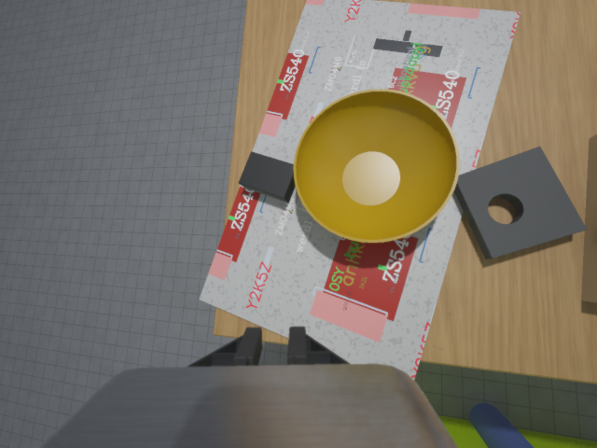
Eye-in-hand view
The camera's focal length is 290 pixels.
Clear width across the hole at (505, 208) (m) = 0.03
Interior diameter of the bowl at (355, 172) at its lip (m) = 0.15
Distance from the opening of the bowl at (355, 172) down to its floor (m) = 0.05
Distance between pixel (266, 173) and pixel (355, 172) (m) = 0.10
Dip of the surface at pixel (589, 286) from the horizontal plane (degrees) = 90
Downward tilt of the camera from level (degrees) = 74
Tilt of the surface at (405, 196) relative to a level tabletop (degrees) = 34
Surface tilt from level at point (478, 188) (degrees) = 0
